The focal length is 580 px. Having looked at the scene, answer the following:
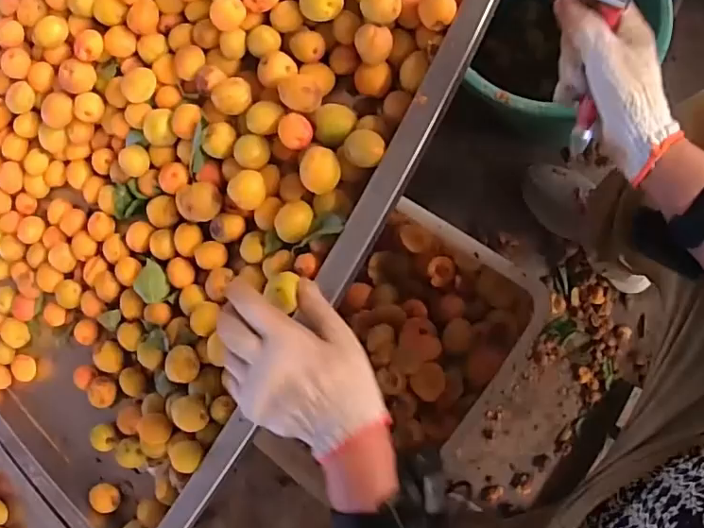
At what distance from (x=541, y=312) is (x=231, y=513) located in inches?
26.24

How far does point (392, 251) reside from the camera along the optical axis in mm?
690

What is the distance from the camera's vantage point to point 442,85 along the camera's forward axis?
474 mm

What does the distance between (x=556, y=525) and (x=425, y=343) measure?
0.254 meters

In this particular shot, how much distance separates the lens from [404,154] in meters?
0.482

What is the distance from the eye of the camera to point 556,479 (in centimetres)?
82.1

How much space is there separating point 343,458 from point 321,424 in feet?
0.098

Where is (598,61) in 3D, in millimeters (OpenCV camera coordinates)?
(171, -128, 346)

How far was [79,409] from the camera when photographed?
2.094ft

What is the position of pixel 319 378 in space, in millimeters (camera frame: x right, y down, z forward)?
(-22, 81, 406)

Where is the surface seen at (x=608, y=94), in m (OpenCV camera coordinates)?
(0.177, -0.107, 0.351)

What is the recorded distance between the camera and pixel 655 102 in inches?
13.56

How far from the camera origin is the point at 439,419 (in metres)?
0.633

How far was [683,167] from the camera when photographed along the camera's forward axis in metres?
0.338

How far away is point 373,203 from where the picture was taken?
19.21 inches

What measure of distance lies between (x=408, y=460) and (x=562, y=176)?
531mm

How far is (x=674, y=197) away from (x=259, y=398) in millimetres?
328
